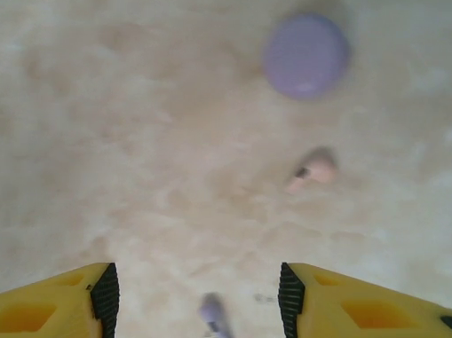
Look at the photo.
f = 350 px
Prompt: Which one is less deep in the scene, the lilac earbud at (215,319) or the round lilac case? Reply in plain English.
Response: Comparing the lilac earbud at (215,319) with the round lilac case, the nearer to the camera is the round lilac case.

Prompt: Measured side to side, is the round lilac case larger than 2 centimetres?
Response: Yes

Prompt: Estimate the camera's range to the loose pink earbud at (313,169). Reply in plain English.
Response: The loose pink earbud at (313,169) is at a depth of 21.3 centimetres.

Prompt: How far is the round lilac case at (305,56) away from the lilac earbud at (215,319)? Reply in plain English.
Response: Straight-line distance, the round lilac case to the lilac earbud at (215,319): 18.5 centimetres.

